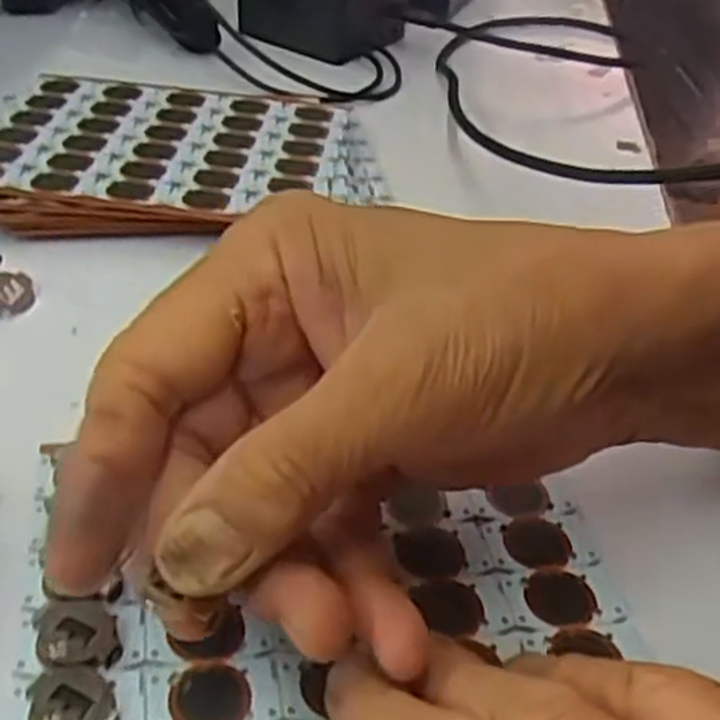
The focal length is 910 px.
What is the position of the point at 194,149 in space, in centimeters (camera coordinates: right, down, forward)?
(-7.0, -8.9, 38.6)

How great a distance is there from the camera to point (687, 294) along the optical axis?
20.5cm

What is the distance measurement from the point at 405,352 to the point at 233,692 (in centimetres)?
9.1

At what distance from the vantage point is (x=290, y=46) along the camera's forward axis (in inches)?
20.74

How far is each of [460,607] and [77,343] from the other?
15.7 centimetres

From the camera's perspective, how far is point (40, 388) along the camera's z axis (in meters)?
0.286

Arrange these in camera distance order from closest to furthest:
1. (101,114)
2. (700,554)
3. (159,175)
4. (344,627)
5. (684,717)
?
1. (684,717)
2. (344,627)
3. (700,554)
4. (159,175)
5. (101,114)

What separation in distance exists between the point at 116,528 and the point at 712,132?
215.9cm

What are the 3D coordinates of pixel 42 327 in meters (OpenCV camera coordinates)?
(-0.108, -0.011, 0.307)

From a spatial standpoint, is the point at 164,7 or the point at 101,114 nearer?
the point at 101,114

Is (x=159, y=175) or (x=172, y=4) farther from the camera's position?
(x=172, y=4)

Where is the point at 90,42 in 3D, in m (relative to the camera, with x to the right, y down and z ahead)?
(-0.150, -0.177, 0.508)

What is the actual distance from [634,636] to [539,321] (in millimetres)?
95

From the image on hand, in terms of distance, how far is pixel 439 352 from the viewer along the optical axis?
177 mm

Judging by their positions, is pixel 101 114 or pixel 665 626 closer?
pixel 665 626

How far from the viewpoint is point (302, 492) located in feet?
0.586

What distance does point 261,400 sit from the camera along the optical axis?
0.215 metres

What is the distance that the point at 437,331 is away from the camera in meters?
0.179

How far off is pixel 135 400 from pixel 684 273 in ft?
0.405

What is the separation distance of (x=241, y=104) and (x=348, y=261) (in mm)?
252

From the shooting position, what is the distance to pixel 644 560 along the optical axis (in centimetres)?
25.0

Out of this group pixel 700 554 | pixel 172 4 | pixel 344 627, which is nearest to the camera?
pixel 344 627

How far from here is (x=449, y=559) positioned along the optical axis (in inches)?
9.54
